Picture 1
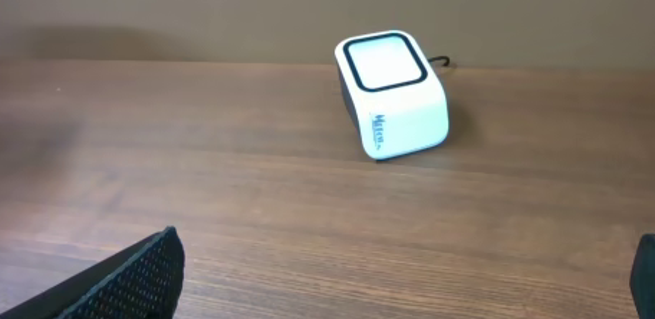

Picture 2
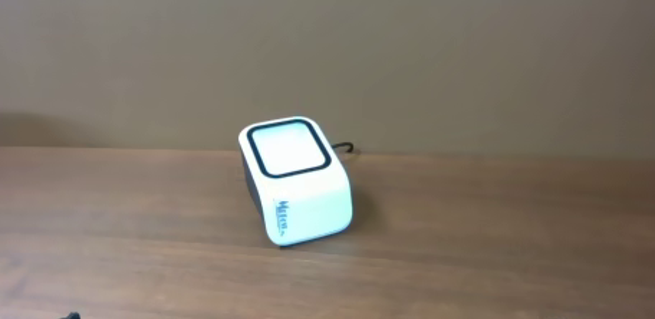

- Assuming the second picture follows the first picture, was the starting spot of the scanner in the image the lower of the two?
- No.
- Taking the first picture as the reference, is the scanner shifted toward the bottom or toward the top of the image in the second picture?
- Toward the bottom.
